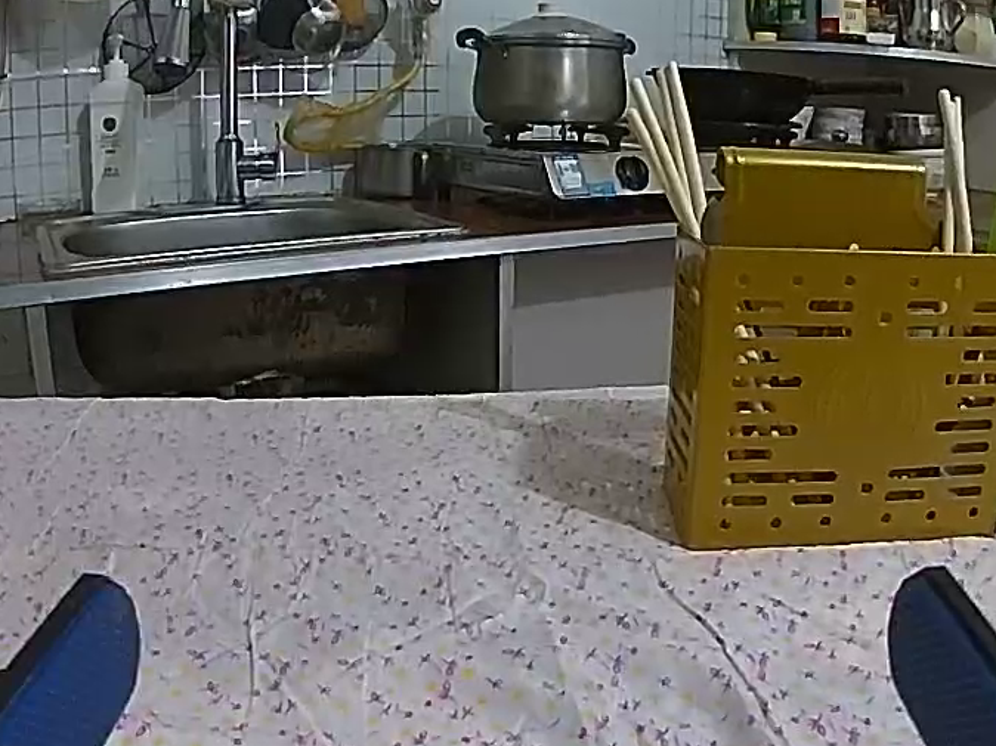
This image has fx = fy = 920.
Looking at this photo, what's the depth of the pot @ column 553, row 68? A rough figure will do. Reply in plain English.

I'd say 4 ft.

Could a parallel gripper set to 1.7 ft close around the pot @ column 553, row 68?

yes

